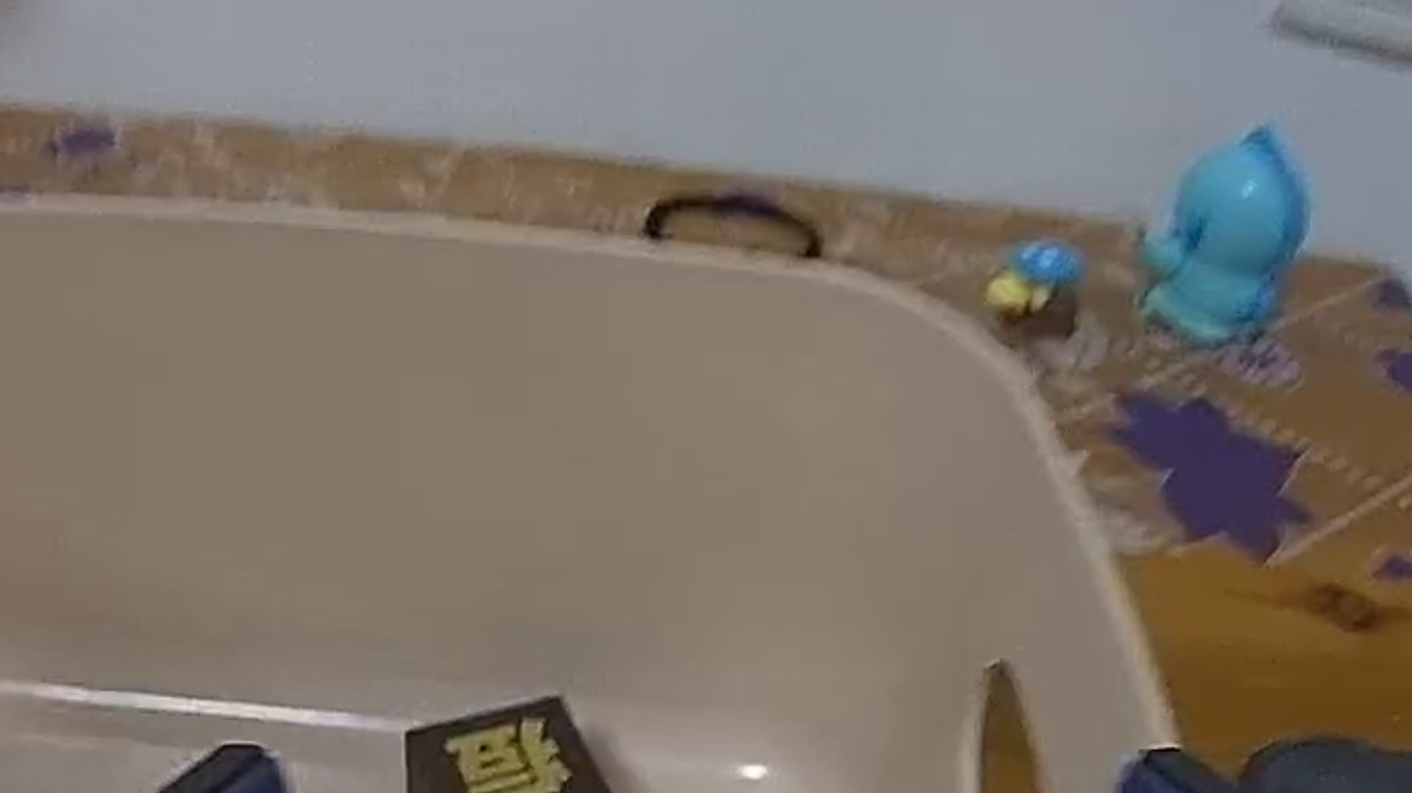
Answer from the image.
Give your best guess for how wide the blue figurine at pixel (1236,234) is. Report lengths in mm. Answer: Close to 43 mm.
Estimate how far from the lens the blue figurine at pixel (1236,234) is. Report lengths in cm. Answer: Roughly 48.3 cm.
